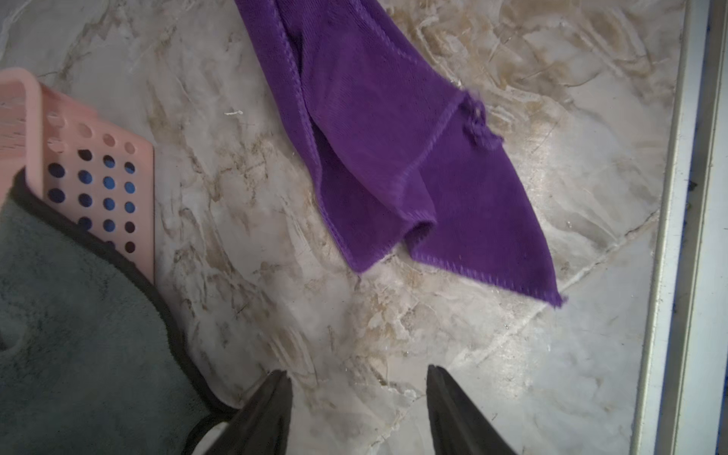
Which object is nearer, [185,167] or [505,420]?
[505,420]

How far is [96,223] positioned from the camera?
0.566 ft

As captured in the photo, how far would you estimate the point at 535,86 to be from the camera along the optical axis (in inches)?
6.86

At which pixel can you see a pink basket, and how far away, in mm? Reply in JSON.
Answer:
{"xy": [98, 165], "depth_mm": 175}

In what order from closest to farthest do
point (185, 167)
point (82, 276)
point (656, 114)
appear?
point (82, 276) < point (656, 114) < point (185, 167)

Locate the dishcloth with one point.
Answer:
(393, 137)

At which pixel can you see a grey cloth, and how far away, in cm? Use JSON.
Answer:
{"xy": [78, 335], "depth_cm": 12.4}

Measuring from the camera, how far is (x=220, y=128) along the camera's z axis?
212mm

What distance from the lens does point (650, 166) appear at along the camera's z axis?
161 millimetres

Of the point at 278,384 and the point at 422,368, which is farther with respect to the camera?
the point at 422,368

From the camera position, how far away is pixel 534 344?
0.549 ft

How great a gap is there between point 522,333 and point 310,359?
0.149 metres

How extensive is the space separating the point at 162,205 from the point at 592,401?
0.346 metres

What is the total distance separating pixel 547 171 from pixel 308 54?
0.600 feet

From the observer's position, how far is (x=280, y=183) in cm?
20.2

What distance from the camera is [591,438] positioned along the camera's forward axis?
0.160 m

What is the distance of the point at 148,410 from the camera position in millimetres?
152

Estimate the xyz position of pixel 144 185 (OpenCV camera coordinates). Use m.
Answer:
(-0.179, -0.039, 0.211)

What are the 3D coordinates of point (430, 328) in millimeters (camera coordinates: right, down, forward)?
(49, 61, 179)

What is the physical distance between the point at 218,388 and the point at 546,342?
24.3 centimetres
